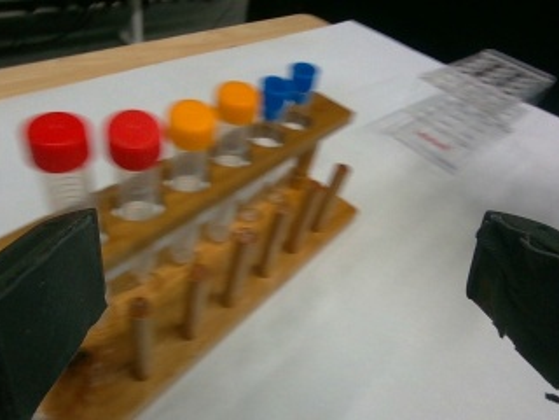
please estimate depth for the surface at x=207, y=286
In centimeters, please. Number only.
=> 17.0
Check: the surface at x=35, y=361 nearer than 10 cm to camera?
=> Yes
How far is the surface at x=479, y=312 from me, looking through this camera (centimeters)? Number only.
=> 27.6
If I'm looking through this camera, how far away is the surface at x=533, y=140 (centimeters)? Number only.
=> 48.6
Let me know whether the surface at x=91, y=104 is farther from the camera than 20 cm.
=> Yes
